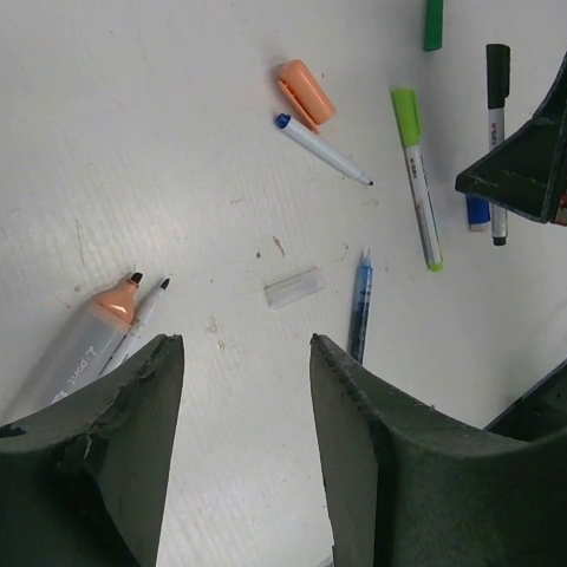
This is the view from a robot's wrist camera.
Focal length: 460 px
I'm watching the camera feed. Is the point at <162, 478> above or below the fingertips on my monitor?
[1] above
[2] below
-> [2] below
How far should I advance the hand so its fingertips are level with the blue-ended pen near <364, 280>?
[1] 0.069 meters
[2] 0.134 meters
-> [2] 0.134 meters
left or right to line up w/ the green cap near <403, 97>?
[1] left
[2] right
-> [2] right
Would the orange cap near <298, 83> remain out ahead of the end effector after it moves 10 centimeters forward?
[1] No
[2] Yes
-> [2] Yes
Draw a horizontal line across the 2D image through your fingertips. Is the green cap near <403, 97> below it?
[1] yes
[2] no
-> [2] no
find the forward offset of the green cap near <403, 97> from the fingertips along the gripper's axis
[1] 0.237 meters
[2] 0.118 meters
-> [1] 0.237 meters
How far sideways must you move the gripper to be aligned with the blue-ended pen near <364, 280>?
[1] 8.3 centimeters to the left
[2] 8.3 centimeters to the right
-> [2] 8.3 centimeters to the right
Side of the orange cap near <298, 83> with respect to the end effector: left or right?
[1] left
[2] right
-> [2] right
